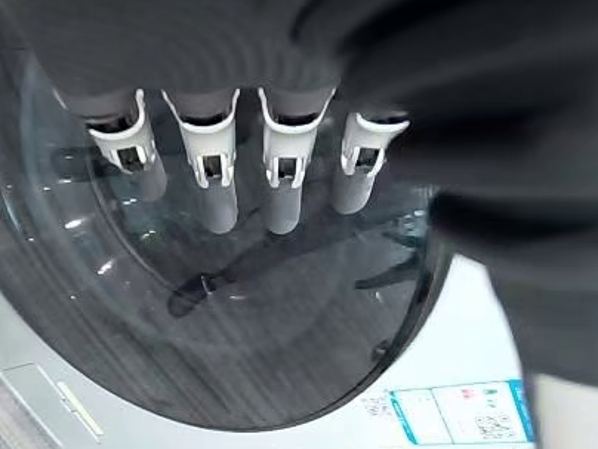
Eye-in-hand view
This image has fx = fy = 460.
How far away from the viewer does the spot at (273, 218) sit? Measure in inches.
About 8.1 inches.

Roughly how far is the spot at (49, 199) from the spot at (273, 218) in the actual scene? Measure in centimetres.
About 29.8 centimetres.

